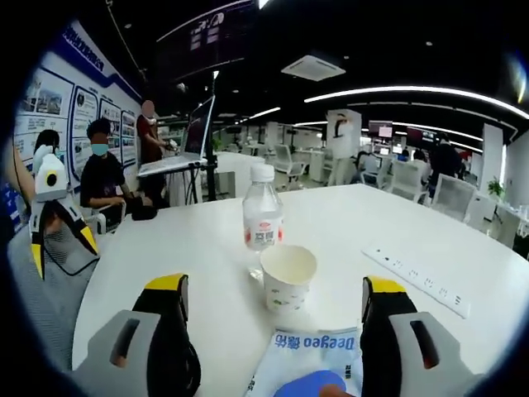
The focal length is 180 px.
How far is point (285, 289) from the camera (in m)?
0.169
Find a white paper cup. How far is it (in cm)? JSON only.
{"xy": [289, 265], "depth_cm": 19.5}
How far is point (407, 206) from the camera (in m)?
0.603
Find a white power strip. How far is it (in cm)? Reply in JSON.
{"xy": [414, 275], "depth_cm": 23.8}
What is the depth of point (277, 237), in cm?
24.4
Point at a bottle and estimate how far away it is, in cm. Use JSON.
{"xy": [261, 203], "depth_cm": 22.8}
